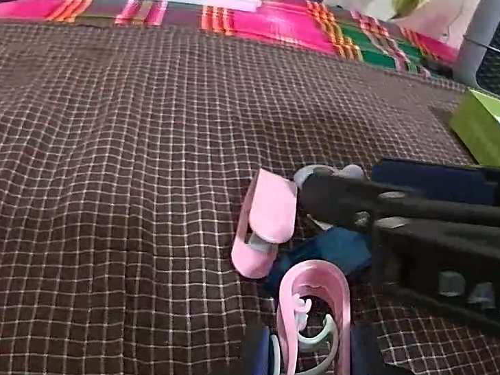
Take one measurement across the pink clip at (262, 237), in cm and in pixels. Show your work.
Physical span ≈ 4.3 cm
Edges: (252, 278), (278, 175)
Span in pixels = √((278 − 252)² + (278 − 175)²) = 106 px
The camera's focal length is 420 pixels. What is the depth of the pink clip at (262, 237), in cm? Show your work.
Distance from the camera = focal length × physical span ÷ span in pixels = 420 × 4.3 ÷ 106 = 17.0 cm
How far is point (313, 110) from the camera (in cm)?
27.0
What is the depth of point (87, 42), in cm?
25.2
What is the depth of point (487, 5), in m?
0.36
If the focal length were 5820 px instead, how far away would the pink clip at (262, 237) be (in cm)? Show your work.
Distance from the camera = focal length × physical span ÷ span in pixels = 5820 × 4.3 ÷ 106 = 236.1 cm
